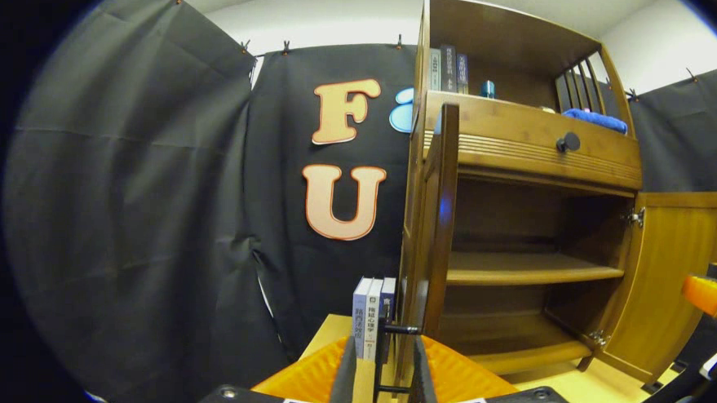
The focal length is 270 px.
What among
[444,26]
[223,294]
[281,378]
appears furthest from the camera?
[223,294]

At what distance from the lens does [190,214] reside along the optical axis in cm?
37.9

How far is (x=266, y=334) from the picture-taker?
472 millimetres

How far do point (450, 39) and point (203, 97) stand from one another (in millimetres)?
459

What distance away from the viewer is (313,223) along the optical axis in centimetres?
48.8

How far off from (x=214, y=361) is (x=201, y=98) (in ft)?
1.887

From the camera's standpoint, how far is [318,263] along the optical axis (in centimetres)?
49.2

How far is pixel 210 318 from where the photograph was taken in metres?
0.383

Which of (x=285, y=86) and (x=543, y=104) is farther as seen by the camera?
(x=285, y=86)

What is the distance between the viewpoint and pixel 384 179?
18.27 inches

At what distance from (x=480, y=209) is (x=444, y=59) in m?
0.253

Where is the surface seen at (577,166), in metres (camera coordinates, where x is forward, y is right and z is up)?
(0.180, 0.204, 0.041)

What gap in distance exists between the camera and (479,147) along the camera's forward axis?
0.194m

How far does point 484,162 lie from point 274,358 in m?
0.596

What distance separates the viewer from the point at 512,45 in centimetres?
29.9

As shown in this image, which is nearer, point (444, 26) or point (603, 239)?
point (603, 239)

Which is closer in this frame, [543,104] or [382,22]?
[543,104]

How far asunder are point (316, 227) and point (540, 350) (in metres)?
0.438

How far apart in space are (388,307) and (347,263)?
19.2 centimetres

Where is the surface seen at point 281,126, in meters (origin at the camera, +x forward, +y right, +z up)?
(0.509, -0.165, 0.176)

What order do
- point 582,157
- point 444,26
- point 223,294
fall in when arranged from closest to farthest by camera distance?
point 582,157 < point 444,26 < point 223,294

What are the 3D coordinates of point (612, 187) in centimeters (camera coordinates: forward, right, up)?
(17.3, 26.0, 2.0)

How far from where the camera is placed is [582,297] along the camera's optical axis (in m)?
0.247
